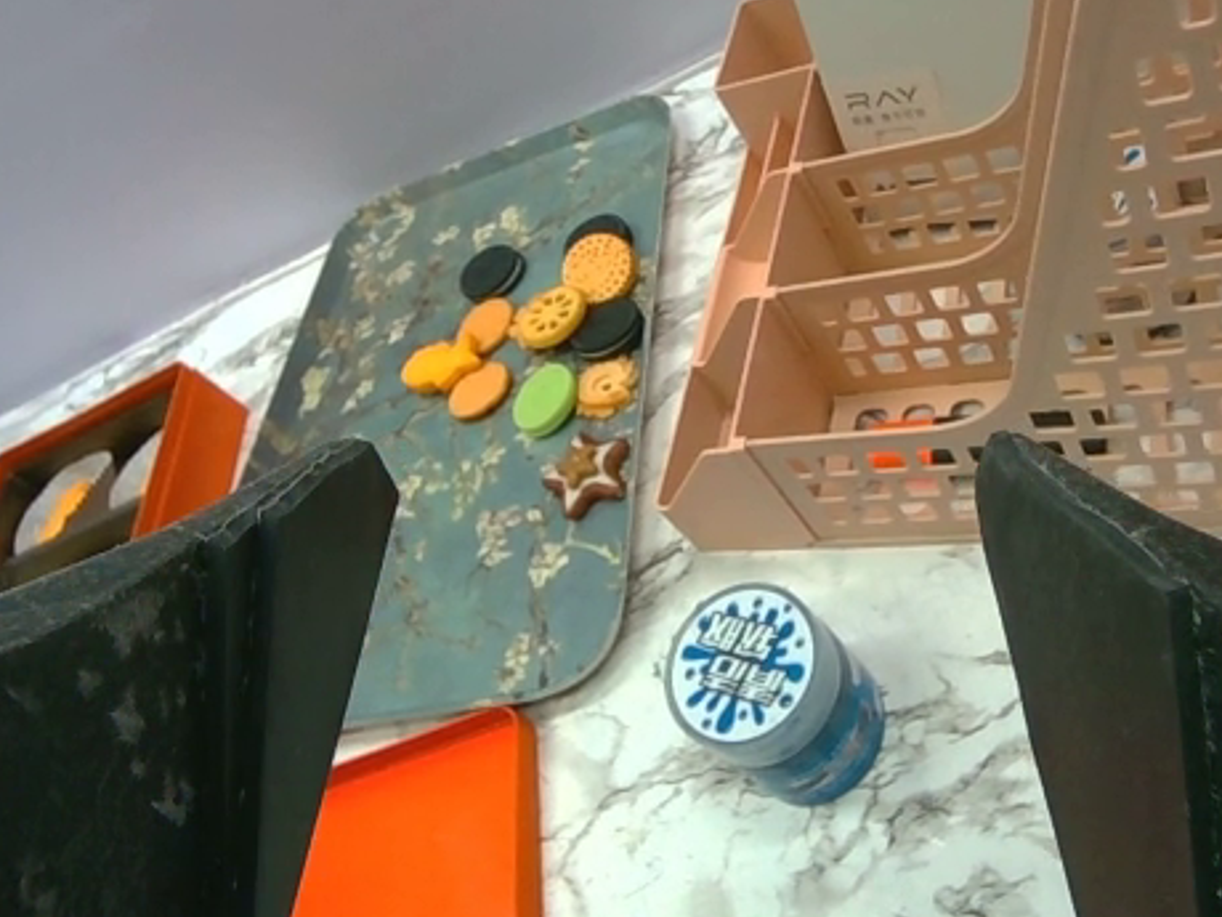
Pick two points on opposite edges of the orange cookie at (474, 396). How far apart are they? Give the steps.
True size ~ 4.3 cm
Edge pixels: (449, 412), (508, 375)
Size in pixels = sqrt((508 - 449)**2 + (412 - 375)**2) = 70 px
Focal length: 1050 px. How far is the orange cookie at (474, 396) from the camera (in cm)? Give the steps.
Depth = focal length * true size / size in pixels = 1050 * 4.3 / 70 = 64.5 cm
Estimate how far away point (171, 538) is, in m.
0.104
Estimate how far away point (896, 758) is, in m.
0.407
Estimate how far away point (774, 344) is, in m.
0.471
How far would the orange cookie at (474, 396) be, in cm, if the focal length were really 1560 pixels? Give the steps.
Depth = focal length * true size / size in pixels = 1560 * 4.3 / 70 = 95.8 cm
